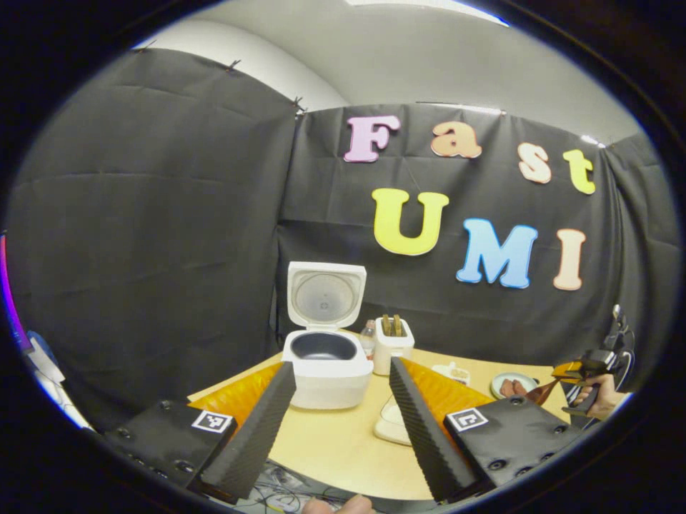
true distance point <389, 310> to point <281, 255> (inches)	27.3
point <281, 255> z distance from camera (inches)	50.5
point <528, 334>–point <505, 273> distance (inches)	15.8
